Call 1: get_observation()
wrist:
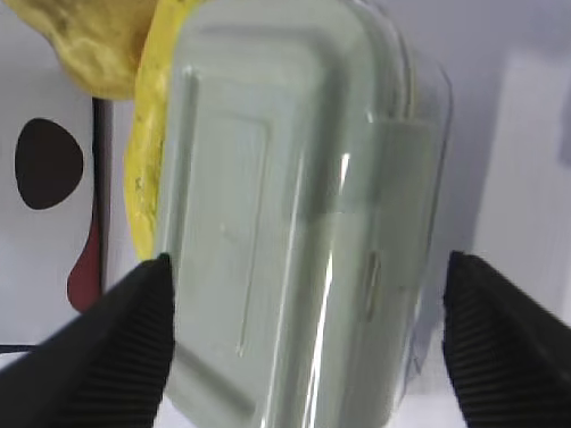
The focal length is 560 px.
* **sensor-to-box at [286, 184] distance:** 152 millimetres
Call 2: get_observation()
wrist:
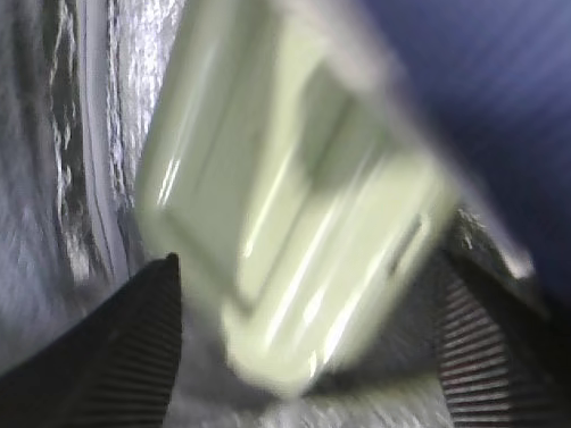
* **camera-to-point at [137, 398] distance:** 95 millimetres
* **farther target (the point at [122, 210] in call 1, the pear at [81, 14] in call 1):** The point at [122, 210] in call 1
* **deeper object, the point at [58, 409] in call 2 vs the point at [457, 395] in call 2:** The point at [457, 395] in call 2
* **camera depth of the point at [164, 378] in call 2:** 110 millimetres
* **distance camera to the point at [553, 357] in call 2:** 79 millimetres
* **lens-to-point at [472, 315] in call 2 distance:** 97 millimetres
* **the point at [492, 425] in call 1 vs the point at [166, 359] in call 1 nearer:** The point at [492, 425] in call 1
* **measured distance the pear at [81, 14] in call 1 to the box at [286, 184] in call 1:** 173 millimetres
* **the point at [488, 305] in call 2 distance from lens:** 93 millimetres
